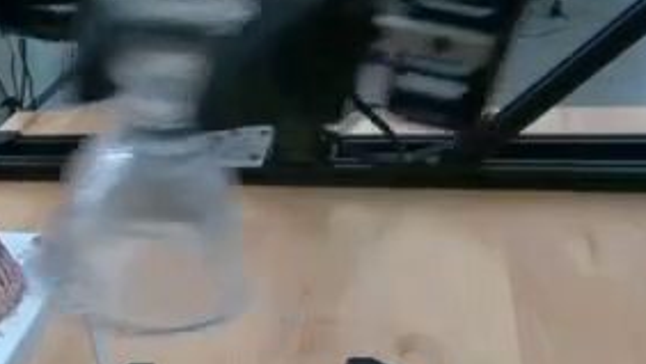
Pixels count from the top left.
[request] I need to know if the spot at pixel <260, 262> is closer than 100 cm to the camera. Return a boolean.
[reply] true
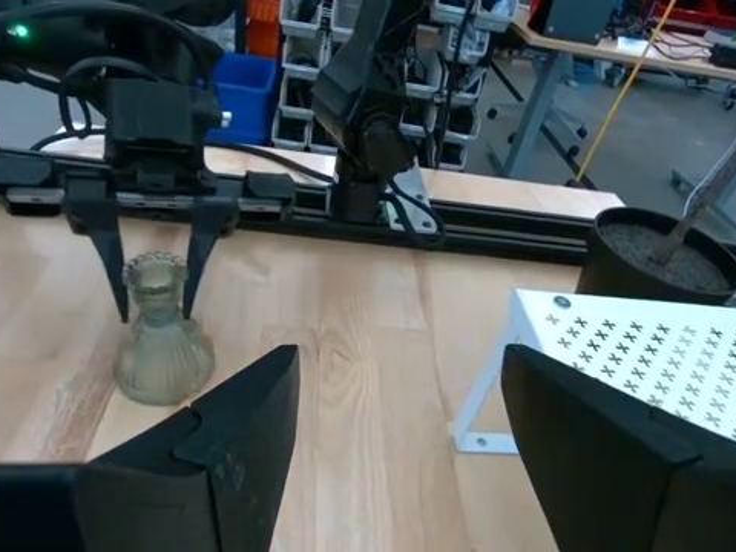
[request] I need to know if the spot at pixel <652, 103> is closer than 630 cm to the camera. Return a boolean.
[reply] true
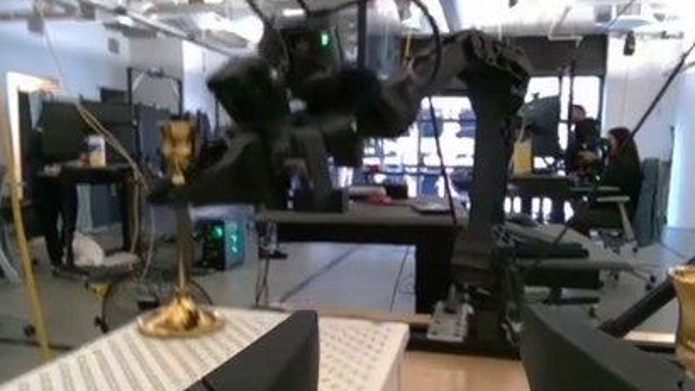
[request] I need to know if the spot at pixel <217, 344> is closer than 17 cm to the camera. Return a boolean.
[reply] false
